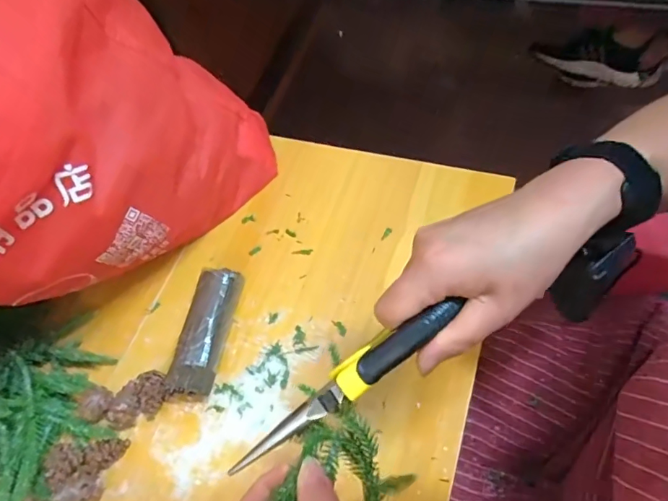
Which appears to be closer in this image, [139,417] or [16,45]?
[16,45]

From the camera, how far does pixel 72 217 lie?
1.126 ft

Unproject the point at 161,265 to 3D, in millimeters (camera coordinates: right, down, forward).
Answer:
(-168, 14, 479)

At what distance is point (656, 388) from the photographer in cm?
23.8

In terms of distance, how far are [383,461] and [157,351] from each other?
0.725 feet

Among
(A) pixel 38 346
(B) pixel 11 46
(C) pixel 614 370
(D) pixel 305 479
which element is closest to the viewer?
(D) pixel 305 479

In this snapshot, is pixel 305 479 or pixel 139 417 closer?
pixel 305 479

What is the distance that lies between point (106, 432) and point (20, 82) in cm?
27.0

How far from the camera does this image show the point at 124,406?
1.286 ft

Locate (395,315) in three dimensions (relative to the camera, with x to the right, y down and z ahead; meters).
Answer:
(0.032, 0.033, 0.244)

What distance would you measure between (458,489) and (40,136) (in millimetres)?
406

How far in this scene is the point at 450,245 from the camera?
236 mm

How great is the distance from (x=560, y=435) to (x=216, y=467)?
28.3 centimetres

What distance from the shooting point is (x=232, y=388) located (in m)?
0.401

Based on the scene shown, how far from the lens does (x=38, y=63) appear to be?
32.2cm

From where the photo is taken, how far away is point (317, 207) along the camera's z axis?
0.480 meters

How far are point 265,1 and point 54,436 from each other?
58.0 cm

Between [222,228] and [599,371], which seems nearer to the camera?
[599,371]

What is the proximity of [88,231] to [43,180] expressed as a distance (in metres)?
0.049

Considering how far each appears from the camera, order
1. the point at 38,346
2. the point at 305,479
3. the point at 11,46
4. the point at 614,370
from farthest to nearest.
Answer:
the point at 38,346, the point at 614,370, the point at 11,46, the point at 305,479

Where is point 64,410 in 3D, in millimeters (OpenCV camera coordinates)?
(-219, 131, 407)

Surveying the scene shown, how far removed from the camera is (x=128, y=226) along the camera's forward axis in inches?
15.19

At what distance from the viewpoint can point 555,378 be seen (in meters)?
0.396
